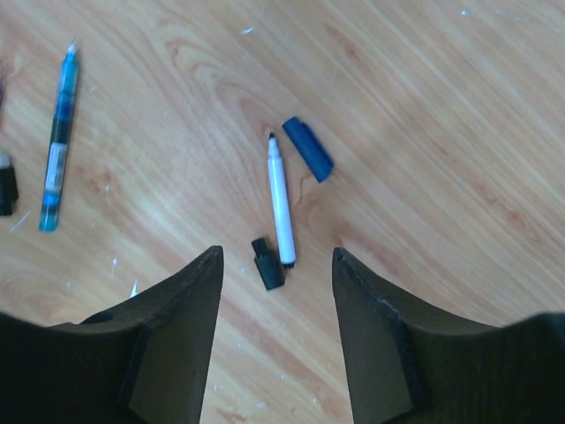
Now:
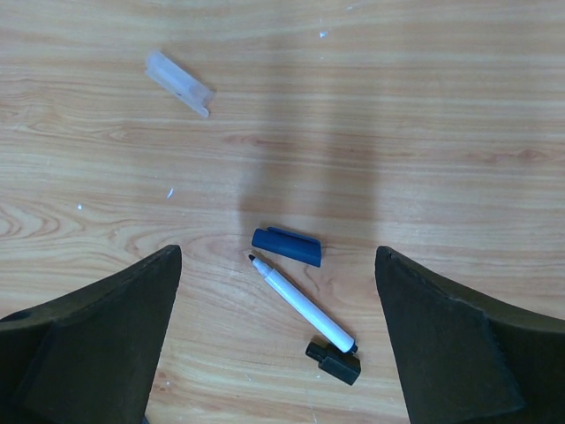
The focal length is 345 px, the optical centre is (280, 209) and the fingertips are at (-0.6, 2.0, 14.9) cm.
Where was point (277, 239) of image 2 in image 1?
[305, 137]
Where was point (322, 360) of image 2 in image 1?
[260, 257]
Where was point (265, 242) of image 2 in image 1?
[295, 132]
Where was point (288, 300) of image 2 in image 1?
[273, 195]
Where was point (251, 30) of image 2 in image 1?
out of view
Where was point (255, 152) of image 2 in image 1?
[342, 57]
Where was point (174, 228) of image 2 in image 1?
[224, 61]
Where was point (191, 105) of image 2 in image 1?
out of view
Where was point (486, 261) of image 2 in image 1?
[431, 269]
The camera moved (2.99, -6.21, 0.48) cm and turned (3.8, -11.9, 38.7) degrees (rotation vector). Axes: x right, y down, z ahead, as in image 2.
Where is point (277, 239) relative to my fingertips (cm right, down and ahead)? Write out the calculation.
Same point in image 1: (305, 137)
Lens distortion: small
Corrected for the turn = (305, 137) rotated by (-3.8, 11.9, -38.7) degrees = (328, 134)
Parallax in y = 134 - 239 = -105 px
Pixels from centre = 134 - 209 = -75 px
Depth = (focal length · move down - pixels from centre · move ahead) / parallax = (345 · (-6.21) - (-75) · 0.48) / (-105) = (-2142.45 - (-36)) / (-105) = -2106.45 / (-105) = 20.1 cm
Right of the camera = (x - centre x) · depth / focal length = (277 - 280) · 20.1 / 345 = -0.2 cm
Down from the camera = (y - centre y) · depth / focal length = (239 - 209) · 20.1 / 345 = 1.7 cm
From the fingertips = (right, down, depth) - fingertips = (-0.2, 1.7, 20.1) - (-0.6, 2.0, 14.9) = (0.4, -0.3, 5.2) cm
Would the fingertips close on that exact spot? no
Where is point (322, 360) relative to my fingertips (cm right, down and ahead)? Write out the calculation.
Same point in image 1: (260, 257)
Lens distortion: small
Corrected for the turn = (260, 257) rotated by (-3.8, 11.9, -38.7) degrees = (370, 258)
Parallax in y = 258 - 360 = -102 px
Pixels from centre = 258 - 209 = 49 px
Depth = (focal length · move down - pixels from centre · move ahead) / parallax = (345 · (-6.21) - 49 · 0.48) / (-102) = (-2142.45 - 23.52) / (-102) = -2165.97 / (-102) = 21.2 cm
Right of the camera = (x - centre x) · depth / focal length = (322 - 280) · 21.2 / 345 = 2.6 cm
Down from the camera = (y - centre y) · depth / focal length = (360 - 209) · 21.2 / 345 = 9.3 cm
From the fingertips = (right, down, depth) - fingertips = (2.6, 9.3, 21.2) - (-0.6, 2.0, 14.9) = (3.2, 7.3, 6.3) cm
Would the fingertips close on that exact spot? no
